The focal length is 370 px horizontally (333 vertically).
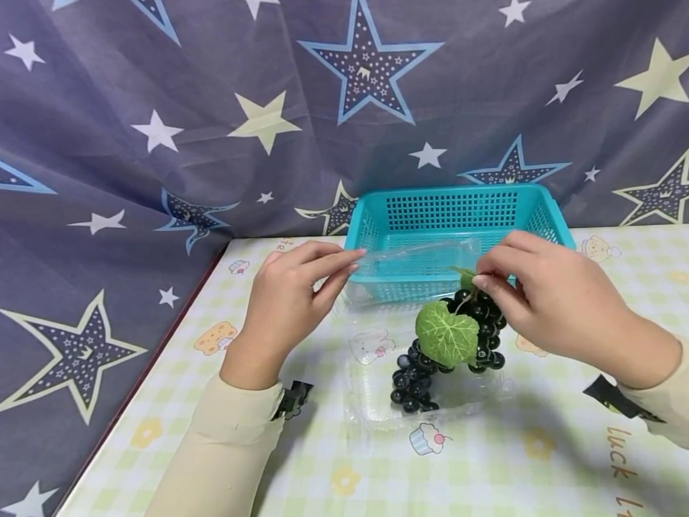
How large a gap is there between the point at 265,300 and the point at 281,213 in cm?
43.1

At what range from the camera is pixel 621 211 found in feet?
2.06

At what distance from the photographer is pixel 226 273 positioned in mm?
769

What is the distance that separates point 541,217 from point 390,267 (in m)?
0.29

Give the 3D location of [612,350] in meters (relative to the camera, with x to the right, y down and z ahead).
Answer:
(0.198, 0.076, 0.247)

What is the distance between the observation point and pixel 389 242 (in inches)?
29.54

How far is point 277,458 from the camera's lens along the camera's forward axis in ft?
1.58

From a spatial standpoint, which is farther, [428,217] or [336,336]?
[428,217]

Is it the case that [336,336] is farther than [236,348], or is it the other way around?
[336,336]

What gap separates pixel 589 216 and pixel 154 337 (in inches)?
31.70

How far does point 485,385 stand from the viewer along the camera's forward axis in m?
0.49

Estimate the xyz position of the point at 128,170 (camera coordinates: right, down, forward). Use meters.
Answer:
(-0.303, -0.139, 0.588)

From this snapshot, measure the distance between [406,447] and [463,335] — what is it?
0.680 ft

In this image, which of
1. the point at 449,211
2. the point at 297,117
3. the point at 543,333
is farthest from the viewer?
the point at 449,211

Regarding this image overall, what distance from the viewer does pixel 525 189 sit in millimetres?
654

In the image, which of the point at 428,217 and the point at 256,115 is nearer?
the point at 256,115

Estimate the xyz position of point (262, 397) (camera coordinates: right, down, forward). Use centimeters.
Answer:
(-7.8, 15.0, 37.7)

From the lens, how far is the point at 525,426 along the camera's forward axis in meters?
0.43

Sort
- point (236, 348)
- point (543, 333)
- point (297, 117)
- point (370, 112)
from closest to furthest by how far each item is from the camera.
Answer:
1. point (543, 333)
2. point (236, 348)
3. point (370, 112)
4. point (297, 117)

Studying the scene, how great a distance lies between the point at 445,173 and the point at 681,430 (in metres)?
0.53

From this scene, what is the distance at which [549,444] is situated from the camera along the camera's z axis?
0.41 metres

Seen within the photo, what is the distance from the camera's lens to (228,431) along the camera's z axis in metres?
0.37

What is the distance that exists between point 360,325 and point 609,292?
402mm
